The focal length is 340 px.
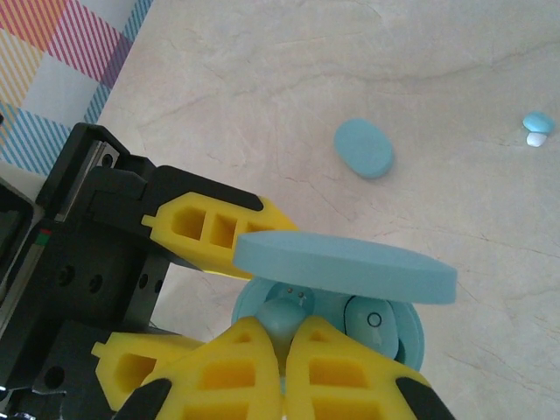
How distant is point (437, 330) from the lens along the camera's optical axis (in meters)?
0.283

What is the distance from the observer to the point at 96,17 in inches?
20.41

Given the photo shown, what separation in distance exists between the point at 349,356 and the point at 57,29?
60.1 cm

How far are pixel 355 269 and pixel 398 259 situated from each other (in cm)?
1.5

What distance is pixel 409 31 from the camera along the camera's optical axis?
334mm

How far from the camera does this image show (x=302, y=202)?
35.5 centimetres

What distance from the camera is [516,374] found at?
25.6cm

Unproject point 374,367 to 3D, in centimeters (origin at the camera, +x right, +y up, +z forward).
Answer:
(1.9, -3.0, 6.6)

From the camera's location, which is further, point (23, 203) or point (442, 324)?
point (442, 324)

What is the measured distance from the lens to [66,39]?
1.633 feet

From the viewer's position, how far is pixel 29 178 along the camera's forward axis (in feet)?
0.357

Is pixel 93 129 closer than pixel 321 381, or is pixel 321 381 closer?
pixel 321 381

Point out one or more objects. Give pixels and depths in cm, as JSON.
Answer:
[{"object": "closed case", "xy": [363, 147], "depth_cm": 31.0}, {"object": "held earbud", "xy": [281, 317], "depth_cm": 8.6}, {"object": "seated earbud", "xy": [372, 319], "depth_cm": 9.9}]

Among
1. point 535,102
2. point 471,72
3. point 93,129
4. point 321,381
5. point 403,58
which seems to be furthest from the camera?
point 403,58

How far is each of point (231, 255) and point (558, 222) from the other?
0.894ft

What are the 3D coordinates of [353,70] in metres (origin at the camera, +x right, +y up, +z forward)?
(0.080, 0.145, 0.354)

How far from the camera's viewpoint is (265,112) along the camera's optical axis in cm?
39.3

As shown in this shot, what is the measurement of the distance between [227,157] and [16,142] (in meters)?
0.342
